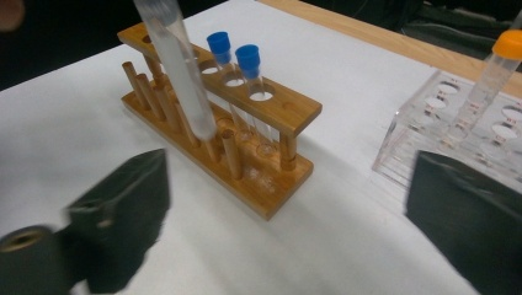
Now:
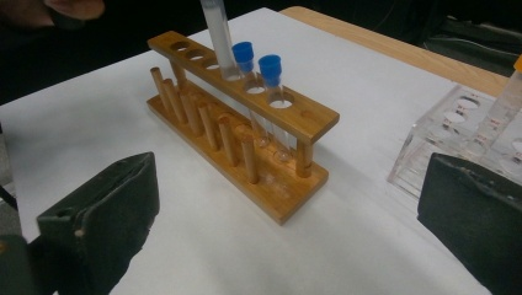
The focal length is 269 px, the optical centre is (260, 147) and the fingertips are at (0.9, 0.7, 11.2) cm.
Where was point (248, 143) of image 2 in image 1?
[229, 138]
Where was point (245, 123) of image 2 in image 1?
[226, 117]
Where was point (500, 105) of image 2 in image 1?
[479, 89]
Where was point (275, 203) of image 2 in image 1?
[260, 198]
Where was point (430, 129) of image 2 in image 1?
[412, 116]
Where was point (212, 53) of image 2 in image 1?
[187, 45]
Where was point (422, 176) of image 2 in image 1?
[406, 164]
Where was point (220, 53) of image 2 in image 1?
[196, 44]
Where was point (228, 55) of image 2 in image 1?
[203, 47]
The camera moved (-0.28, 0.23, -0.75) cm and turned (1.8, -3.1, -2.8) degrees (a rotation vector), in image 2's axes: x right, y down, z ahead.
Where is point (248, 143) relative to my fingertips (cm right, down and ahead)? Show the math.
Match in image 1: (229, 138)
Lens distortion: small
Without the rotation = (229, 138) rotated by (-1.8, 3.1, 2.8) degrees = (244, 145)
Shift in x = 244 - 248 = -4 px, too small to triangulate
Depth by eye ≈ 21.2 cm
Right of the camera = (x - centre x) · depth / focal length = (248 - 260) · 21.2 / 269 = -0.9 cm
Down from the camera = (y - centre y) · depth / focal length = (143 - 147) · 21.2 / 269 = -0.3 cm
Offset = (right, down, depth) - fingertips = (-0.9, -0.3, 21.2) - (0.9, 0.7, 11.2) = (-1.8, -1.0, 10.0) cm
If I closed now, would that point be between the fingertips? no
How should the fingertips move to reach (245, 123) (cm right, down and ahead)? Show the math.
Match in image 1: (226, 117)
Lens distortion: small
Without the rotation = (226, 117) rotated by (-1.8, 3.1, 2.8) degrees = (242, 124)
Shift in x = 242 - 245 = -3 px, too small to triangulate
Depth by eye ≈ 30.8 cm
Right of the camera = (x - centre x) · depth / focal length = (245 - 260) · 30.8 / 269 = -1.7 cm
Down from the camera = (y - centre y) · depth / focal length = (123 - 147) · 30.8 / 269 = -2.7 cm
Offset = (right, down, depth) - fingertips = (-1.7, -2.7, 30.8) - (0.9, 0.7, 11.2) = (-2.6, -3.4, 19.6) cm
If I closed now, would that point be between the fingertips? no
